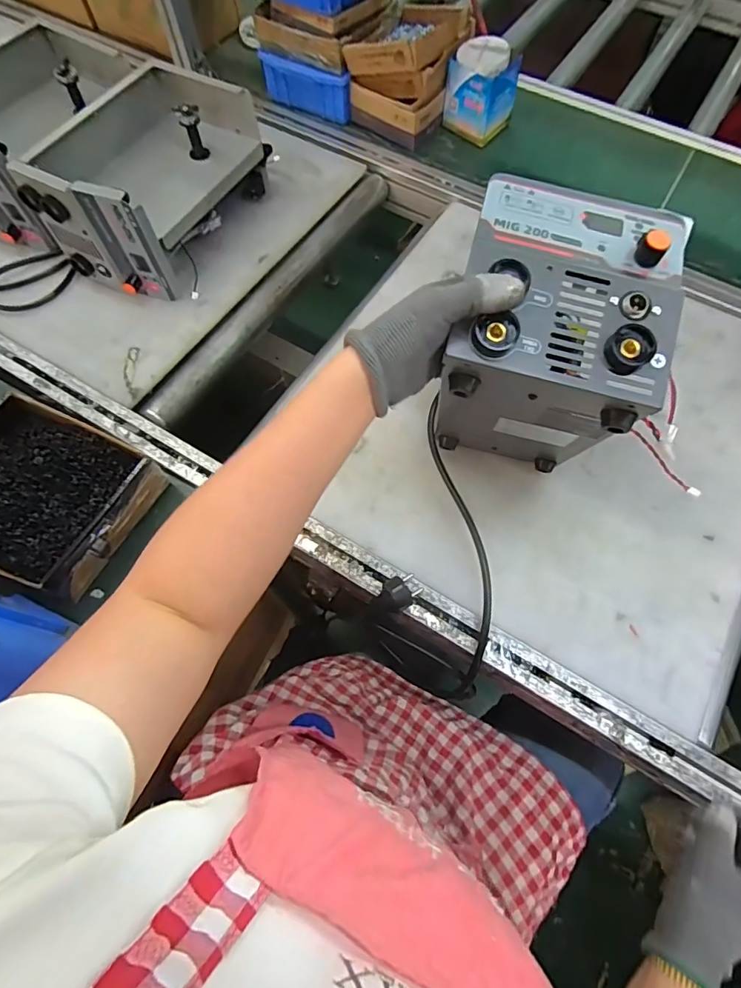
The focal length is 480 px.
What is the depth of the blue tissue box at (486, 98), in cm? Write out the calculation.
Edge pixels: (490, 35), (474, 145)
Real span ≈ 19.1 cm
Span in the image = √((490 - 474)² + (145 - 35)²) = 111 px
Depth = focal length · real span / span in the image = 480 · 19.1 / 111 = 82.6 cm
